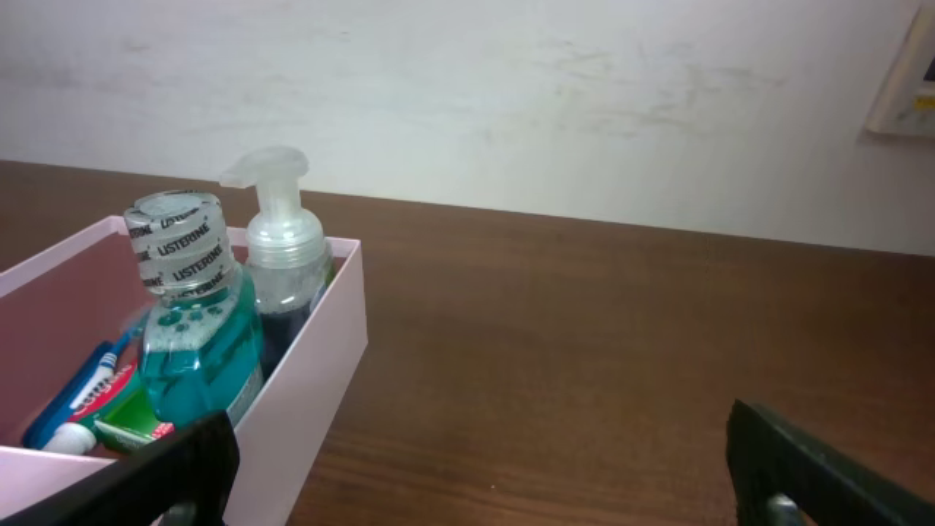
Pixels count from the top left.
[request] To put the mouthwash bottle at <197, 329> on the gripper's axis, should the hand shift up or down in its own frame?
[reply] down
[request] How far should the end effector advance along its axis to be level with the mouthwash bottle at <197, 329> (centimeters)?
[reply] 7.4 cm
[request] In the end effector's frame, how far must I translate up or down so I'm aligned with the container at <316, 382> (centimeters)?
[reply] 10.5 cm down
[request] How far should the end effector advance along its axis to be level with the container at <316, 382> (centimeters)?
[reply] 14.6 cm
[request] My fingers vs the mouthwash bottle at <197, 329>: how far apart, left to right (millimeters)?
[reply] 98 mm left
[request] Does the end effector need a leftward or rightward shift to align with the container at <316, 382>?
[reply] left
